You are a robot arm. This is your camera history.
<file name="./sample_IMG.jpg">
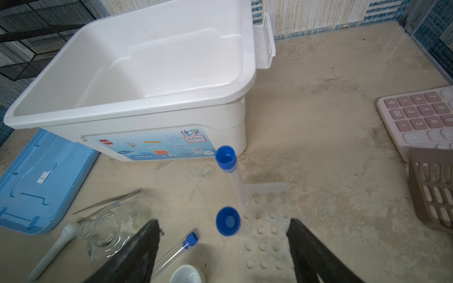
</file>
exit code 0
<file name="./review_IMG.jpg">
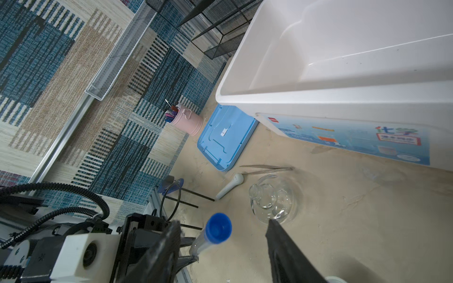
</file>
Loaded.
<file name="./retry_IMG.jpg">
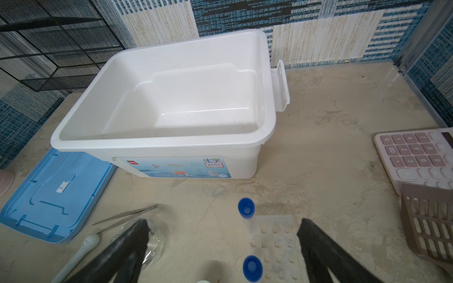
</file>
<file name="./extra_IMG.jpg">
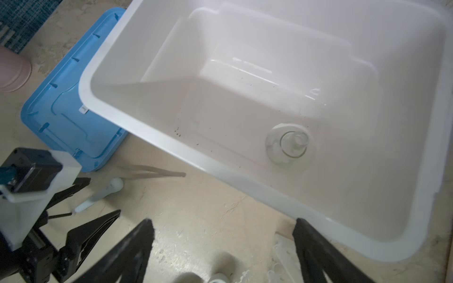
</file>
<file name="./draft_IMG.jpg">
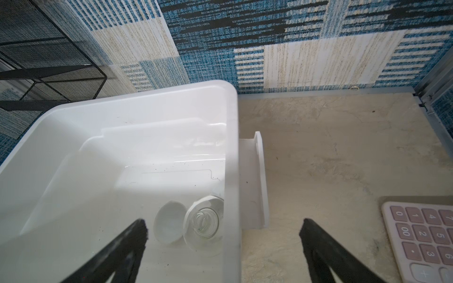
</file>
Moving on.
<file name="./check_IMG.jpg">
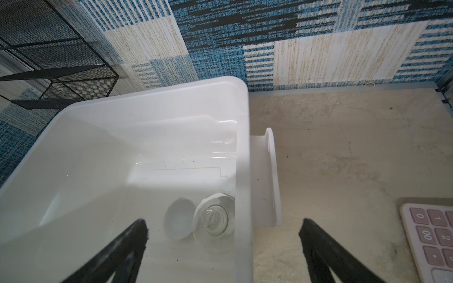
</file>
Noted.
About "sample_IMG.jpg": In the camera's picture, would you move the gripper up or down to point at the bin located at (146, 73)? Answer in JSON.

{"answer": "up"}

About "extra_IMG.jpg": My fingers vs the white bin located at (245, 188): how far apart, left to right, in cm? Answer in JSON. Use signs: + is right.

{"right_cm": 1.9}

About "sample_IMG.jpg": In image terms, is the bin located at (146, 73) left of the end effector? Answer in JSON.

{"answer": true}

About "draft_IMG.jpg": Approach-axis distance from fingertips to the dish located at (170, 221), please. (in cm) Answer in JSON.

{"answer_cm": 12.8}

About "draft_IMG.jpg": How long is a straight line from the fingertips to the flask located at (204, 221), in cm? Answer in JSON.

{"answer_cm": 15.1}

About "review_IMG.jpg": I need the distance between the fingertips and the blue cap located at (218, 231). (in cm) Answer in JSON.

{"answer_cm": 0.4}

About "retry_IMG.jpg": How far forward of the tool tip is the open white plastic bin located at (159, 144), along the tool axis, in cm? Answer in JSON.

{"answer_cm": 10.8}

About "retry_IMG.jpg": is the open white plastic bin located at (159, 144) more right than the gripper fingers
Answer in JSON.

{"answer": false}

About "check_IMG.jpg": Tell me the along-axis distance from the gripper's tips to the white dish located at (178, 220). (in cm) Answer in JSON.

{"answer_cm": 13.0}

